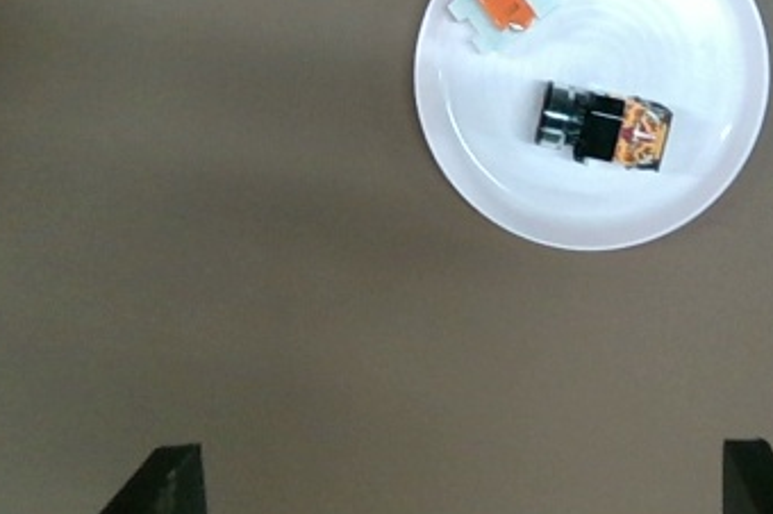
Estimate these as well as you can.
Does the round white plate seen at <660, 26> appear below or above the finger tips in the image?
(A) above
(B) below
A
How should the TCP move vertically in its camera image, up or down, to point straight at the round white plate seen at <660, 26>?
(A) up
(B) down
A
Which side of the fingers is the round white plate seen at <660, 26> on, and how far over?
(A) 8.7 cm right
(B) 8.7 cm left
A
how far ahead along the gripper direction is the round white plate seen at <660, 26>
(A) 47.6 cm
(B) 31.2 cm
B
